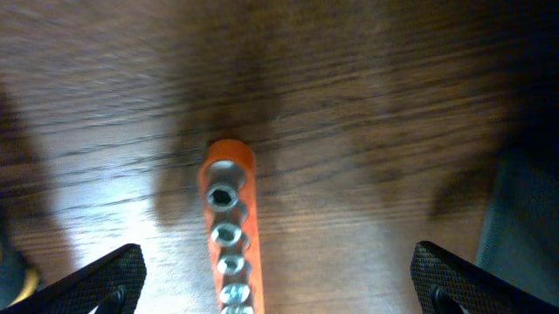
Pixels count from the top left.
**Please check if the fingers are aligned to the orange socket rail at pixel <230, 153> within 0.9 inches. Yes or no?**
no

